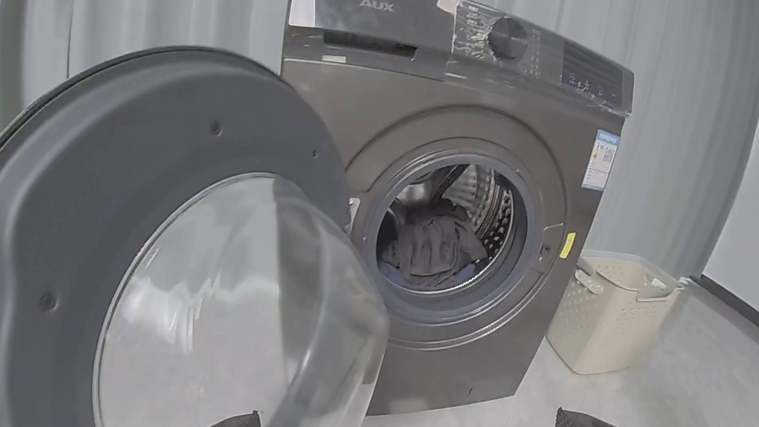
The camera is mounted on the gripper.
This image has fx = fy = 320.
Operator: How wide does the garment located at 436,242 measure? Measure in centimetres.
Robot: I'd put it at 20 centimetres.
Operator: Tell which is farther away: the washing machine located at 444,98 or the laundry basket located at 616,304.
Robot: The laundry basket sits farther back.
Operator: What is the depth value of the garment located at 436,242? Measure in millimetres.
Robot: Somewhere near 681 millimetres.
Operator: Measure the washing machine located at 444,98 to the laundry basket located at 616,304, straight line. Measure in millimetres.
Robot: My estimate is 772 millimetres.
